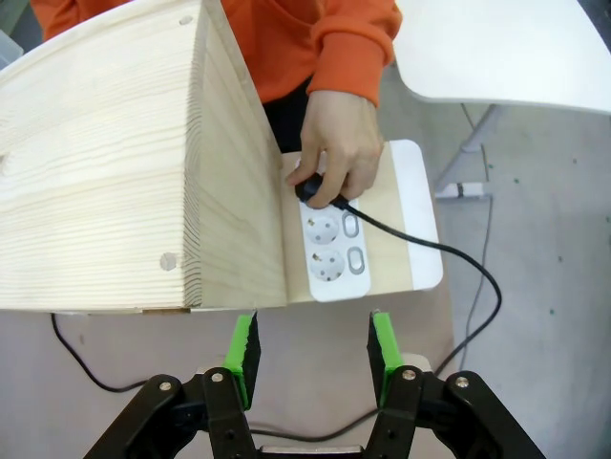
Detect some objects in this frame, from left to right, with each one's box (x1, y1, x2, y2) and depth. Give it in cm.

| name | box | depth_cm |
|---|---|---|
| wooden box | [0, 0, 442, 313] | 15.1 |
| white power strip | [299, 202, 371, 302] | 39.0 |
| white folding table | [393, 0, 611, 198] | 53.8 |

